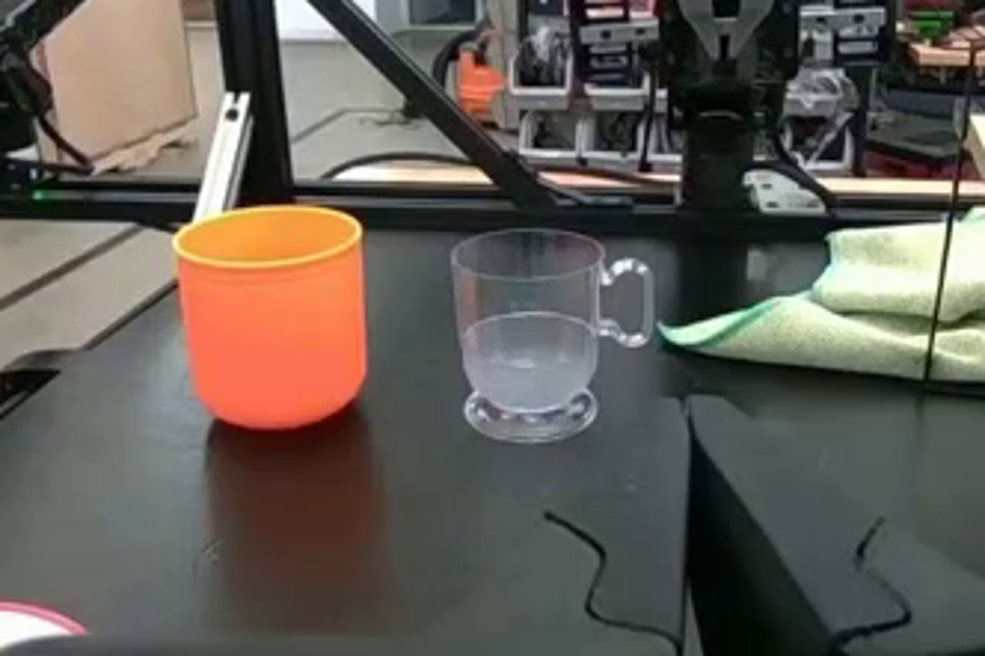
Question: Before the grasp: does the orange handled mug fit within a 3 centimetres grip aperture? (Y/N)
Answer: N

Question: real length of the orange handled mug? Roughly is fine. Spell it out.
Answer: eleven centimetres

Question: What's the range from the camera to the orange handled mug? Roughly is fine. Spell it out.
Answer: forty-four centimetres

